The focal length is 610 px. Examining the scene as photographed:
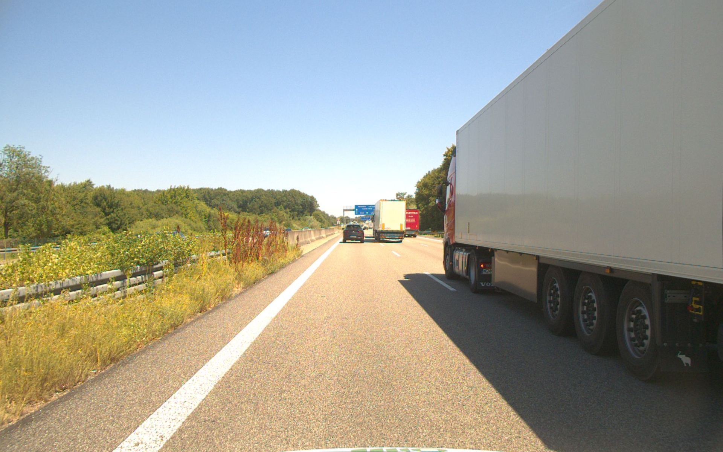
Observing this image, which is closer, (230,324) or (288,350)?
(288,350)

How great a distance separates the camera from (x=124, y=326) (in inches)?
295

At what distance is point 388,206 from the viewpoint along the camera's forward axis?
58.1 m

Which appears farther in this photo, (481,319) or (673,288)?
(481,319)

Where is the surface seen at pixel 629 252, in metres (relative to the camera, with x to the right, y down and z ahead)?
(2.72, 0.30, 6.32)

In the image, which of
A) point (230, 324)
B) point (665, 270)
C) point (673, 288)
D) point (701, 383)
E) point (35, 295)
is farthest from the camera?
point (230, 324)

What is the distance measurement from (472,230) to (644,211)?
847cm

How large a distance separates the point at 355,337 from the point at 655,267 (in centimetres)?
399

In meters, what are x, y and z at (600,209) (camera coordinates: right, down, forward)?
(2.73, -0.14, 7.11)

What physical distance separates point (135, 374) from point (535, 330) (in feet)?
18.3

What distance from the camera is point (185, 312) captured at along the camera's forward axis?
367 inches

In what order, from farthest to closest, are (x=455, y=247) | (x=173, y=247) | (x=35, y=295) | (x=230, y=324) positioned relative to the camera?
(x=455, y=247) → (x=173, y=247) → (x=230, y=324) → (x=35, y=295)

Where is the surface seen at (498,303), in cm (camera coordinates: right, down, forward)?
(262, 154, 1220)

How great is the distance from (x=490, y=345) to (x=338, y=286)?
7.62 metres

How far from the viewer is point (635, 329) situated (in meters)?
6.54

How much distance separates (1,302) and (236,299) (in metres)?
5.55

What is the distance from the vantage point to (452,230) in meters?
17.9

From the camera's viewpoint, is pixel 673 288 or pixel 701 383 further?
pixel 673 288

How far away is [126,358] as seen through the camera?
277 inches

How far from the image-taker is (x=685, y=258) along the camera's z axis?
17.4ft

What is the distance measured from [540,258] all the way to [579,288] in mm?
1394

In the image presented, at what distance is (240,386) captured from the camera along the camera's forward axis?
18.8 feet

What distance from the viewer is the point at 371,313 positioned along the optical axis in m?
10.6
